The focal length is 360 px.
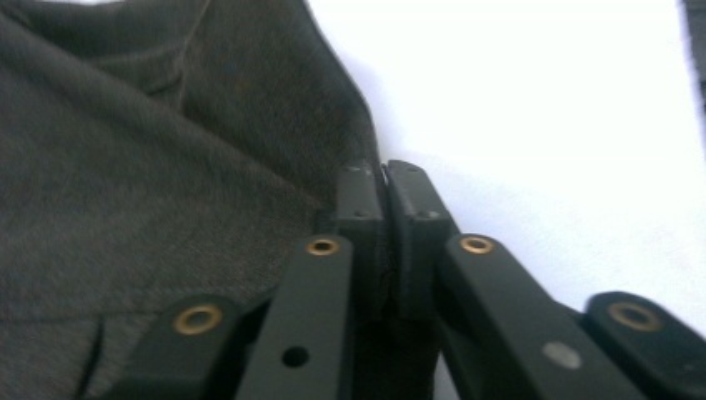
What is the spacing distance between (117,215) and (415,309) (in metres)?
0.140

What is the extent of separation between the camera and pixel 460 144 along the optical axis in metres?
0.132

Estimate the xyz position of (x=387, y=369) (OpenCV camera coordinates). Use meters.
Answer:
(0.009, 0.043, 0.092)

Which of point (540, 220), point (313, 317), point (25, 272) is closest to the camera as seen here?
point (313, 317)

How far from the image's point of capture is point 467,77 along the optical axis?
141mm

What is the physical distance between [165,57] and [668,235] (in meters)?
0.213

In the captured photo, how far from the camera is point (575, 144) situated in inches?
4.87

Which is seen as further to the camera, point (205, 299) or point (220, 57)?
point (220, 57)

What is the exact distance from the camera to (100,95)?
0.570 ft

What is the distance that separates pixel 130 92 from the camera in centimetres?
17.1

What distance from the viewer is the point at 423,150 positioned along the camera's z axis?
0.442 feet

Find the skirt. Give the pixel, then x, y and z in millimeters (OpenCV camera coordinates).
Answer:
(169,167), at (-82, -14, 162)

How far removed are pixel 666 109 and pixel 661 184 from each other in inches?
1.12

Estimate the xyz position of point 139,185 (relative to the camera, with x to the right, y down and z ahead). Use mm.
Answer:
(-96, -6, 162)

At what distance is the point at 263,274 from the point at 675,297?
12.6cm

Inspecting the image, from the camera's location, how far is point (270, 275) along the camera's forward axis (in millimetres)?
128

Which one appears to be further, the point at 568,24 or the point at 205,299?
the point at 568,24

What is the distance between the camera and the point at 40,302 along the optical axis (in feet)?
0.454
